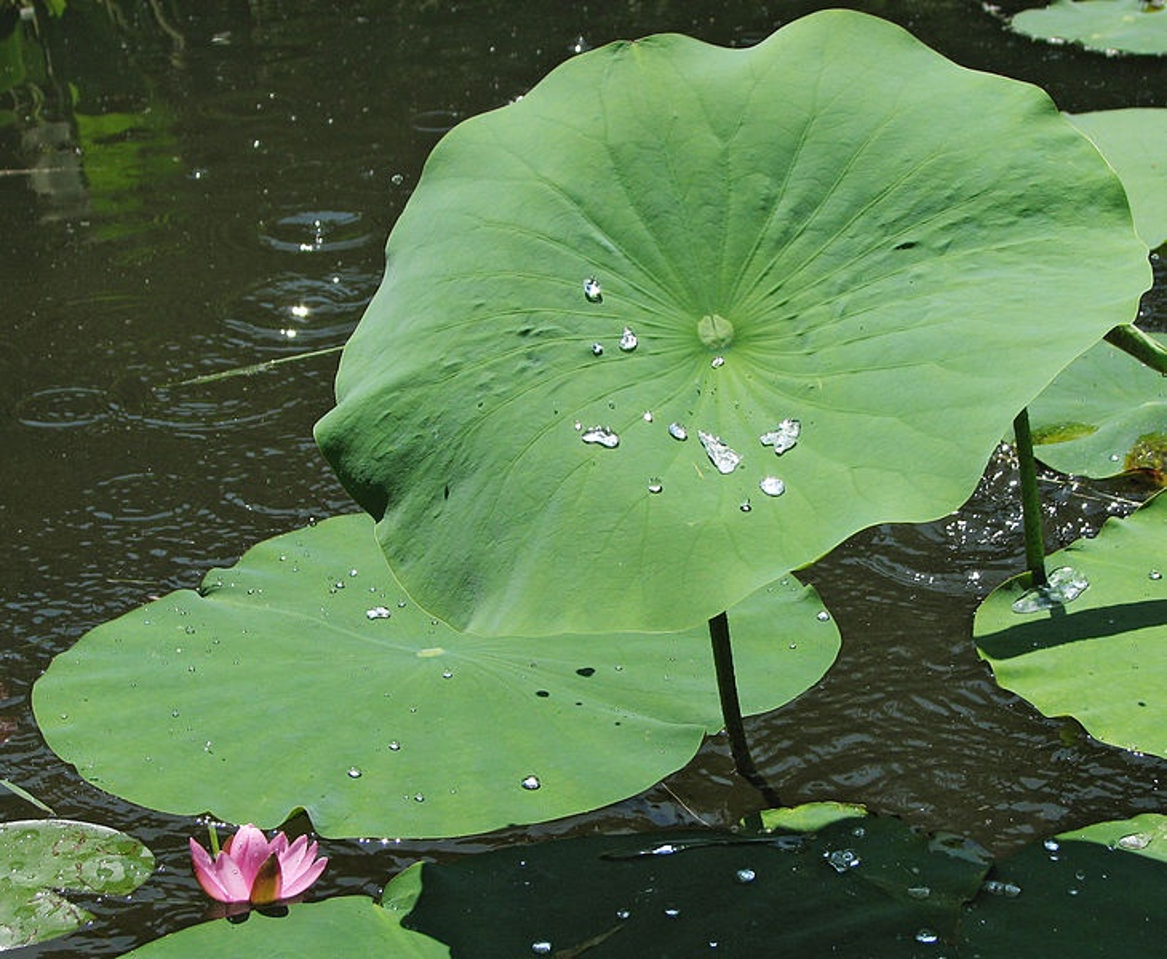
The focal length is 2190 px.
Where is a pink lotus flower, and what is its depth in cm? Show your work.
Location: (258, 868)
Edge pixels: (195, 870), (326, 863)
Apparent size = √((326 − 195)² + (870 − 863)²) = 131 px
Physical size ≈ 7.8 cm
Depth = focal length × physical size / apparent size = 2190 × 7.8 / 131 = 130.4 cm
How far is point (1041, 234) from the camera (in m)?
1.322
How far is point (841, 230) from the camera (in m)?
1.350
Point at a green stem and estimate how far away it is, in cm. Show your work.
Location: (734, 708)
Edge pixels: (712, 619), (768, 804)
Apparent size = √((768 − 712)² + (804 − 619)²) = 193 px
Physical size ≈ 12.1 cm
Depth = focal length × physical size / apparent size = 2190 × 12.1 / 193 = 137.3 cm
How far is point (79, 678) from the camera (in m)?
1.474
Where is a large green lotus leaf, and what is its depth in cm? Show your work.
Location: (732, 310)
Edge pixels: (342, 477), (1097, 157)
Apparent size = √((1097 − 342)² + (477 − 157)²) = 820 px
Physical size ≈ 49.5 cm
Depth = focal length × physical size / apparent size = 2190 × 49.5 / 820 = 132.2 cm
